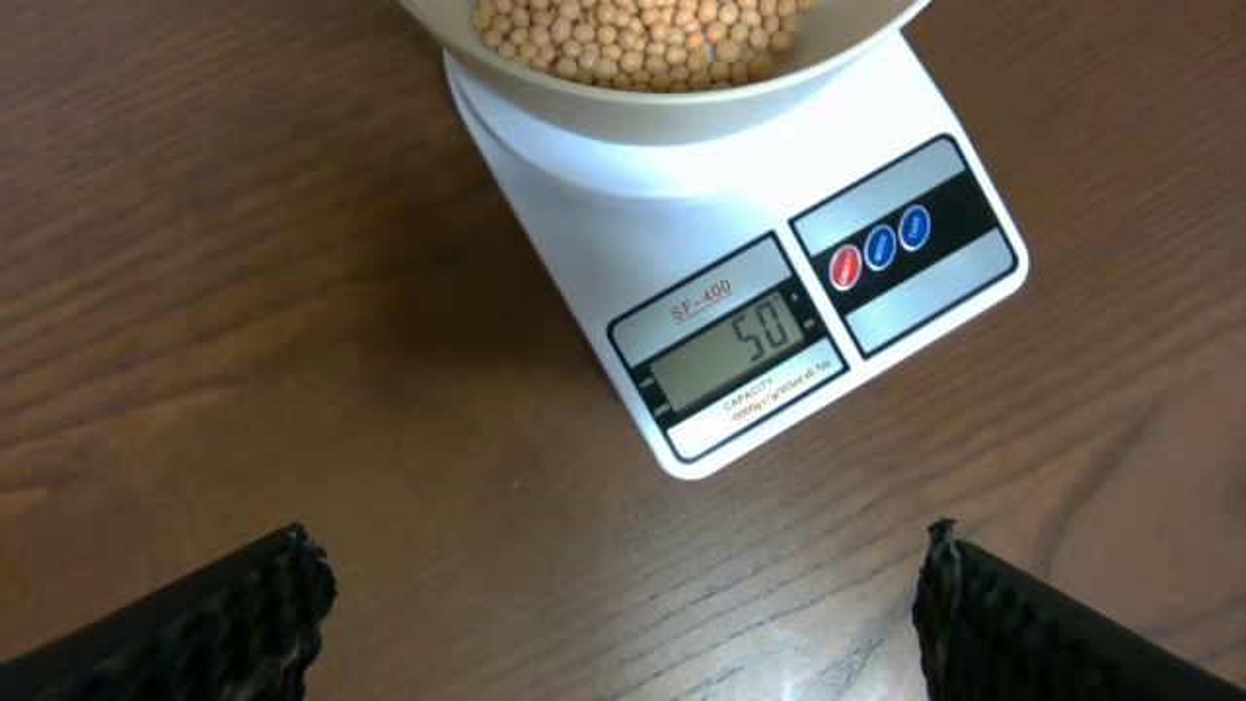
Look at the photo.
**Question:** From end to end, how long is the display at [754, 337]?
**Answer:** It's 51 mm long.

**Question:** the display at [754, 337], width
**Answer:** My estimate is 18 mm.

